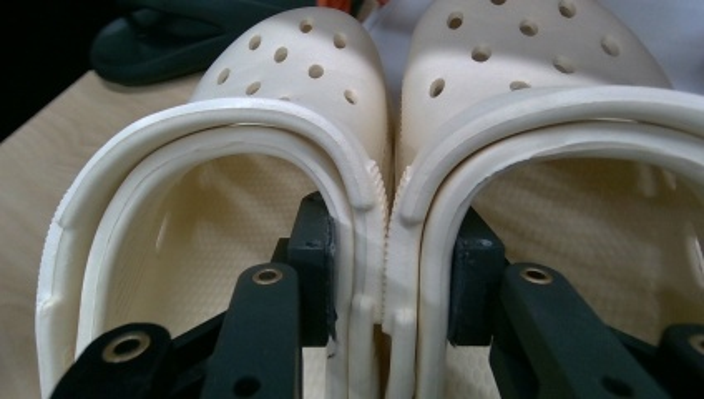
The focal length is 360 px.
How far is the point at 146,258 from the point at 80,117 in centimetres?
29.8

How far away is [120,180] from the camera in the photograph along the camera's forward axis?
91 mm

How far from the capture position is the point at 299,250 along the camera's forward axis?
2.97 inches

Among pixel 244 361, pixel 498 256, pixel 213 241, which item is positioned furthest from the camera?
pixel 213 241

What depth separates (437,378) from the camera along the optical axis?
0.082 m

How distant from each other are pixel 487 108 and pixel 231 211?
12.6 centimetres

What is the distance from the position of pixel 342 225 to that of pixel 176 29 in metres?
0.349

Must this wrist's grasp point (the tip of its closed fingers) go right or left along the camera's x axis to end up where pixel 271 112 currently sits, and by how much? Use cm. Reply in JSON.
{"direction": "left", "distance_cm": 2.7}

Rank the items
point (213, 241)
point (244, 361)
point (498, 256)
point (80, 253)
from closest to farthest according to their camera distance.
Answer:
point (244, 361) < point (498, 256) < point (80, 253) < point (213, 241)

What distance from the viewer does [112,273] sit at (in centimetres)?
9.8

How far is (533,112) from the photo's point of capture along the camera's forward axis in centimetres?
6.9

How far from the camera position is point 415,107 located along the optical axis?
108 mm

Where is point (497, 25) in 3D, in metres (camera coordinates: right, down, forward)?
(0.046, -0.054, 0.113)

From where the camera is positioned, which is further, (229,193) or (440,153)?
(229,193)

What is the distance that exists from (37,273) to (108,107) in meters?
0.164

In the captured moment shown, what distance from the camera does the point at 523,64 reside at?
0.097 m

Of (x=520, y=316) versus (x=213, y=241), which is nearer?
(x=520, y=316)

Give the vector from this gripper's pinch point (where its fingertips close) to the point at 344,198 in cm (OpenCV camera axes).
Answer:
(-1.0, -0.7, -2.8)

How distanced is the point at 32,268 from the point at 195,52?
0.209 meters

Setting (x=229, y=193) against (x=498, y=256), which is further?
(x=229, y=193)

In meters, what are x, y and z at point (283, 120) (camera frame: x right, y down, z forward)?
(-0.015, -0.018, 0.081)

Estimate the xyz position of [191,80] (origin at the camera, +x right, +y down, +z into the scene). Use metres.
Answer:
(-0.146, -0.109, 0.330)

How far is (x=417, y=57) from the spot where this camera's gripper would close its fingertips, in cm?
5.7

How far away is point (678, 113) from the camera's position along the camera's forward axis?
0.066 metres

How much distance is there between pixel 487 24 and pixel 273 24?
8.6 cm

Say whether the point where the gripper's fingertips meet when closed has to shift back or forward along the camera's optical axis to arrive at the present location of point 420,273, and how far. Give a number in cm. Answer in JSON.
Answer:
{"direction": "back", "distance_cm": 3.3}

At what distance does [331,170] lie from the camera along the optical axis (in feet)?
0.277
